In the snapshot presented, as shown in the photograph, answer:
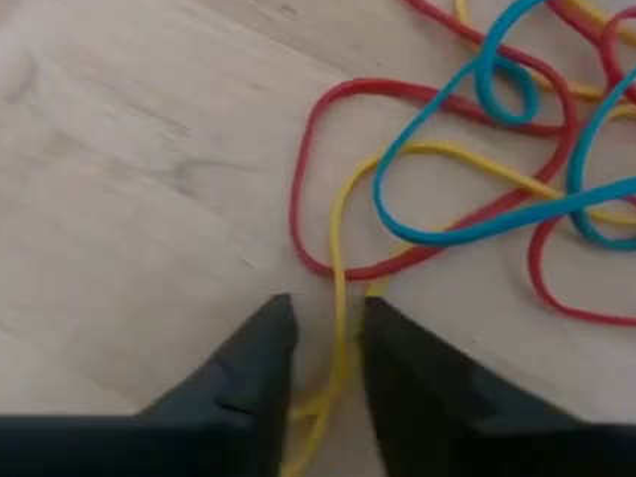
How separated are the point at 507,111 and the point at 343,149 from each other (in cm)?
4.2

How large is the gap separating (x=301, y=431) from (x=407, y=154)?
69 millimetres

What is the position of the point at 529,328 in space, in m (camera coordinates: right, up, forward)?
(0.048, -0.020, 0.113)

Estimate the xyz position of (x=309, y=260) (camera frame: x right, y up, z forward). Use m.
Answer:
(-0.002, -0.005, 0.112)

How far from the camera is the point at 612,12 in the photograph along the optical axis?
0.129 meters

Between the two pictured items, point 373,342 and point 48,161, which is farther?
point 48,161

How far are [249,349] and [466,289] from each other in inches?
2.32

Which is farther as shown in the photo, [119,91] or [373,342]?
[119,91]

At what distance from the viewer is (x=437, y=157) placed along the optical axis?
119mm

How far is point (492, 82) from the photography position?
0.123 metres

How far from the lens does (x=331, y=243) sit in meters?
0.113

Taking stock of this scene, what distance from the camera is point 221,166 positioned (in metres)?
0.116

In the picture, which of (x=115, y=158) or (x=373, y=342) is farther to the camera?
(x=115, y=158)

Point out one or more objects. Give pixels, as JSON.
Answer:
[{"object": "yellow band", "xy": [337, 282]}]

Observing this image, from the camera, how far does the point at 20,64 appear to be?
0.118 metres

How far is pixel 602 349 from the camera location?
0.370ft

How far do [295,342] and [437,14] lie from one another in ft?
0.289

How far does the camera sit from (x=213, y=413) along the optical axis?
0.189 feet
